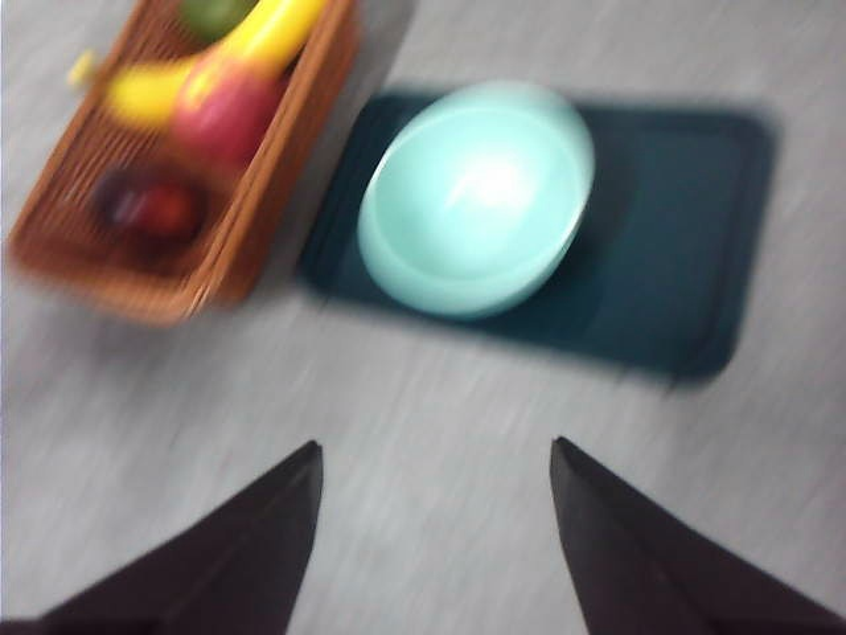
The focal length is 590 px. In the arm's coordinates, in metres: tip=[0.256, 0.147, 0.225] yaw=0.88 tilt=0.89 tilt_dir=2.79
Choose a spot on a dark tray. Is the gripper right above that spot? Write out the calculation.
Dark tray: at (644, 291)
Where the gripper would land: (586, 545)
Offset right in the picture ≈ 0.045 m
Offset up in the picture ≈ 0.127 m
Picture right, in the arm's axes = (cos(yaw), sin(yaw)) = (cos(0.88), sin(0.88)) = (0.637, 0.771)
Picture up, in the arm's axes = (-sin(yaw), cos(yaw)) = (-0.771, 0.637)
Move = offset right × picture right + offset up × picture up = 0.045 × (0.637, 0.771) + 0.127 × (-0.771, 0.637) = (-0.069, 0.116) m
New position = tip + move = (0.256, 0.147) + (-0.069, 0.116) = (0.187, 0.263) m
Length of the move = √((-0.069)² + 0.116²) = 0.135 m
Lined up (within 0.02 m)? 0.135 ≥ 0.02, so no
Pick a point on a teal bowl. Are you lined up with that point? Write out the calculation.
Teal bowl: at (477, 192)
Where the gripper would land: (586, 545)
Offset right in the picture ≈ -0.042 m
Offset up in the picture ≈ 0.206 m
Picture right, in the arm's axes = (cos(yaw), sin(yaw)) = (cos(0.88), sin(0.88)) = (0.637, 0.771)
Picture up, in the arm's axes = (-sin(yaw), cos(yaw)) = (-0.771, 0.637)
Move = offset right × picture right + offset up × picture up = -0.042 × (0.637, 0.771) + 0.206 × (-0.771, 0.637) = (-0.186, 0.099) m
New position = tip + move = (0.256, 0.147) + (-0.186, 0.099) = (0.070, 0.246) m
Length of the move = √((-0.186)² + 0.099²) = 0.211 m
Lined up (within 0.02 m)? 0.211 ≥ 0.02, so no
